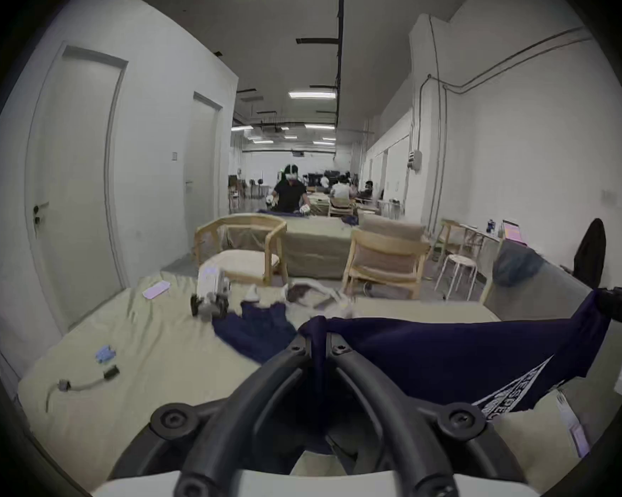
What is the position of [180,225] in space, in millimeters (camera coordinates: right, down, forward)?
(-1685, -305, 2265)

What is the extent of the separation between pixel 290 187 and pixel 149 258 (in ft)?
7.013

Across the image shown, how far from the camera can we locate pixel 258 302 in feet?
2.696

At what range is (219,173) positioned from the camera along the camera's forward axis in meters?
3.036

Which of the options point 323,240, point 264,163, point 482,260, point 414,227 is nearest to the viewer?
point 414,227

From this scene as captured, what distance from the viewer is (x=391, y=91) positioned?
545.7 centimetres

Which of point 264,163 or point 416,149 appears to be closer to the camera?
point 416,149

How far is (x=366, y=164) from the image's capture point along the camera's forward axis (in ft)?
23.461

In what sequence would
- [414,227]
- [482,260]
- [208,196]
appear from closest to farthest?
[414,227] → [482,260] → [208,196]

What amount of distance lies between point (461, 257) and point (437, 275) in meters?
0.652

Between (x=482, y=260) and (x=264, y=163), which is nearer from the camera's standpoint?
(x=482, y=260)

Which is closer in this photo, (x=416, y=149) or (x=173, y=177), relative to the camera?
(x=173, y=177)

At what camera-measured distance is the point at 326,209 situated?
15.596 ft

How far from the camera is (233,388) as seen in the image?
42.0 cm

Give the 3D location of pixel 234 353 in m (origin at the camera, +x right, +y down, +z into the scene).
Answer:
(-0.238, 0.323, 0.541)

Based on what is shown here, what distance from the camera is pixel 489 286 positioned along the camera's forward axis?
2.623 ft

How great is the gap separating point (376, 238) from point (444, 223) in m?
2.021

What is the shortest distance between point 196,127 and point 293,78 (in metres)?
5.819

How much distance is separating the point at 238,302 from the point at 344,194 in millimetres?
4035

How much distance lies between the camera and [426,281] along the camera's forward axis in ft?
6.929

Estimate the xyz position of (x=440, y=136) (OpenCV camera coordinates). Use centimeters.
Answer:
(221.9, -197.2, 268.1)

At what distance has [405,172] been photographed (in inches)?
156.86

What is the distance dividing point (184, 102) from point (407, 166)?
3.902 metres
